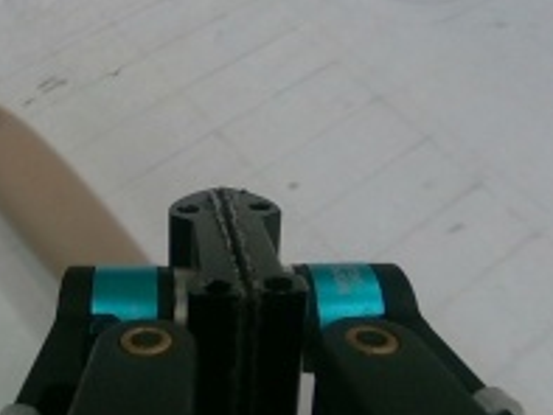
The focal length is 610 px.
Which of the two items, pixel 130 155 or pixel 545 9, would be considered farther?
pixel 545 9

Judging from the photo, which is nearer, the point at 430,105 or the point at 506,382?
the point at 506,382

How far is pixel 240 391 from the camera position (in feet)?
0.256

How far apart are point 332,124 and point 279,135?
17 mm

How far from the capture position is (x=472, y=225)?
177 mm

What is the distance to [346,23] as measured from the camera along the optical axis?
0.705ft

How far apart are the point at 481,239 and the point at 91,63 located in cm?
12.8

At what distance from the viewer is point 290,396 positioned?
7.9 centimetres

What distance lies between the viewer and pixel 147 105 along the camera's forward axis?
18.7 centimetres

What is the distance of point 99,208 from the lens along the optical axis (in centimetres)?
16.2

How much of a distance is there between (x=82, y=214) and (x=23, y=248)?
0.061ft

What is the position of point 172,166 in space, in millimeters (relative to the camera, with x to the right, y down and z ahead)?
(-30, -12, 175)

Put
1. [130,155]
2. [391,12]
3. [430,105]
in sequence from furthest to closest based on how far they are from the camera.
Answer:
[391,12] > [430,105] > [130,155]

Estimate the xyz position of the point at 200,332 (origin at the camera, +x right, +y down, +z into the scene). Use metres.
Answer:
(-0.010, 0.016, 0.076)

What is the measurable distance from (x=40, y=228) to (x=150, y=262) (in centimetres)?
3.1

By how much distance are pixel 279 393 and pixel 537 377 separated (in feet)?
0.326

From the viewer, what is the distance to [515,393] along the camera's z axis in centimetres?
15.3

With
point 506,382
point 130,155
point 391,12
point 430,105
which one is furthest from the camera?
point 391,12

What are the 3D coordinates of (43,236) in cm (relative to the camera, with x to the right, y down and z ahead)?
(-6.1, 0.8, 15.3)

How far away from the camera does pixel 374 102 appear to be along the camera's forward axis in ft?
0.646

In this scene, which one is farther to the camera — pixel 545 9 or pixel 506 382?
pixel 545 9

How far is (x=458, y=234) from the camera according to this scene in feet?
0.573

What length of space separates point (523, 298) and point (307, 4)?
11.8cm
